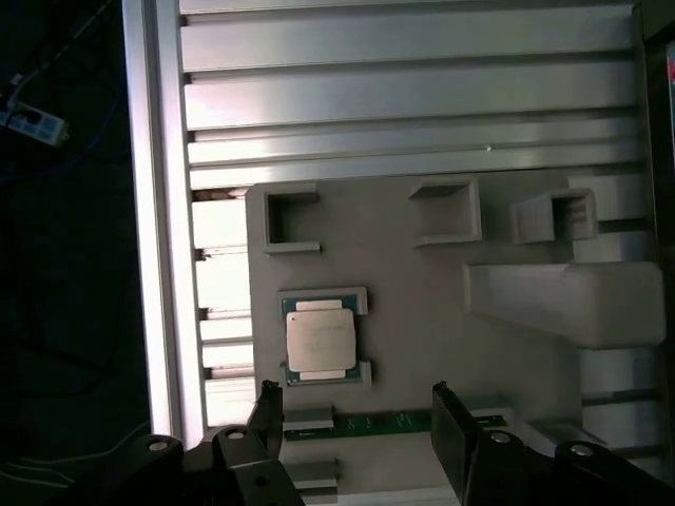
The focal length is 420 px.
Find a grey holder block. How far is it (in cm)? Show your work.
Location: (561, 215)
Endpoints: (512, 218), (595, 213)
Size in pixels = sqrt((595 - 512)^2 + (218 - 213)^2) = 83 px
Physical size: about 4.8 cm
Distance = focal length * physical size / size in pixels = 420 * 4.8 / 83 = 24.3 cm
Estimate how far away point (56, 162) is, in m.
1.084
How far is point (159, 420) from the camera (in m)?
0.274
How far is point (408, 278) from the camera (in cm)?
27.5
